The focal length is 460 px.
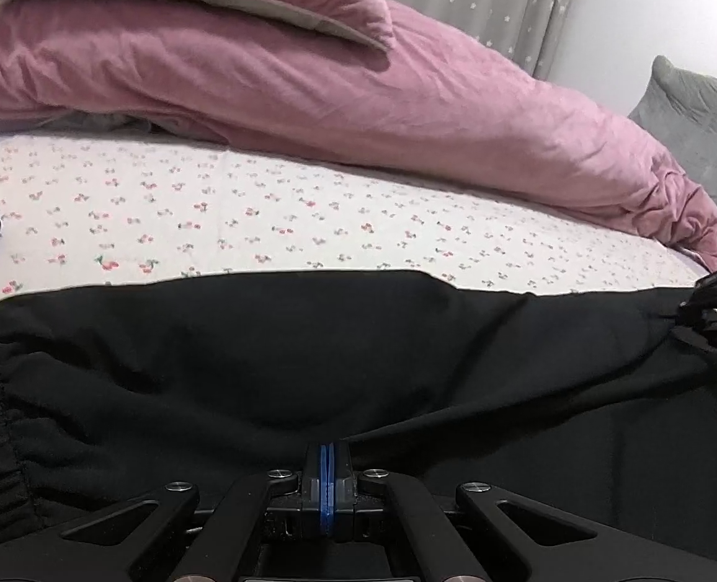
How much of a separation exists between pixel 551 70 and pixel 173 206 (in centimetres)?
251.4

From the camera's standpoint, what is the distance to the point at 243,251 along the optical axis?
0.318 metres

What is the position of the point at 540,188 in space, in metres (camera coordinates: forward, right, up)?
(0.678, 0.289, 0.167)

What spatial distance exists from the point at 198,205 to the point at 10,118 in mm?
341

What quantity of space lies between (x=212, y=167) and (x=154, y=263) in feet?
0.673

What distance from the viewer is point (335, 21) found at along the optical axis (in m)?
0.507

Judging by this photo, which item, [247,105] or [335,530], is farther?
[247,105]

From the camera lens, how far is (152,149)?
464 millimetres

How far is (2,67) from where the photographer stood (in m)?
0.390

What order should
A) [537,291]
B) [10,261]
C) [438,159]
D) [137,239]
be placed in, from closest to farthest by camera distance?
[10,261] < [137,239] < [537,291] < [438,159]

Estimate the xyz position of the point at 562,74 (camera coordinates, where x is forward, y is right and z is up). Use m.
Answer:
(2.118, 1.114, 1.195)

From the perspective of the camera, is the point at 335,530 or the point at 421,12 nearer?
the point at 335,530

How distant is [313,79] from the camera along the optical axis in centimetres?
51.0

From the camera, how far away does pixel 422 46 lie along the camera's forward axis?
613 millimetres

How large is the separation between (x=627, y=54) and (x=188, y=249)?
2223 millimetres

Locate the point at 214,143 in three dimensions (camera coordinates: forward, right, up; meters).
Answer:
(0.528, -0.175, 0.185)

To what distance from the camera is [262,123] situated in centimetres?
51.2

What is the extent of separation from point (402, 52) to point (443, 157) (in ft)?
0.536

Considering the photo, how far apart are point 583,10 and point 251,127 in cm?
236.4

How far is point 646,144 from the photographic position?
842 millimetres

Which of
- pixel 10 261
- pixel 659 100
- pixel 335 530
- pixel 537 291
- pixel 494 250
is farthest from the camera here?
pixel 659 100

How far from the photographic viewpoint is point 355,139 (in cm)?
54.3

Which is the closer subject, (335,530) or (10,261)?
(335,530)
